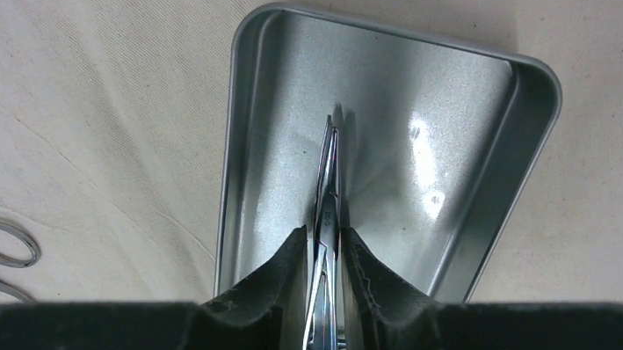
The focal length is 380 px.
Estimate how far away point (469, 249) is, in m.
0.150
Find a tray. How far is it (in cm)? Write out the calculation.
Position in the image: (449, 102)
Edge pixels: (225, 147), (529, 170)
Span in pixels = sqrt((529 - 225)^2 + (170 - 147)^2) = 305 px
True span: about 10.8 cm
Depth = focal length * true span / span in pixels = 380 * 10.8 / 305 = 13.5 cm
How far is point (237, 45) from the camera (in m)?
0.120
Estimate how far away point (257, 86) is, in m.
0.130
